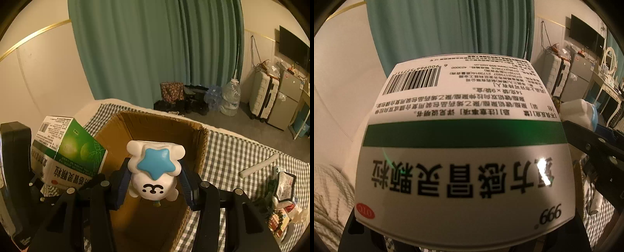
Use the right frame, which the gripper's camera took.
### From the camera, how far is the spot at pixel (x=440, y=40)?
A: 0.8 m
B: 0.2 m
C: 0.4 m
A

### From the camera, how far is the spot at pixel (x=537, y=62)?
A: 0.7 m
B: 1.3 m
B

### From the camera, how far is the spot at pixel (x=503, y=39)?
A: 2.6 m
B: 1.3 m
B

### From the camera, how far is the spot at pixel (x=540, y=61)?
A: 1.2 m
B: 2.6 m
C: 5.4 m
A

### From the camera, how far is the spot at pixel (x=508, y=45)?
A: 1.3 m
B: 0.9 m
A

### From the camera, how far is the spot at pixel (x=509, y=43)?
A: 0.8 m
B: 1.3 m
B

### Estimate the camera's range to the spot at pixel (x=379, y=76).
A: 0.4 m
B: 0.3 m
A

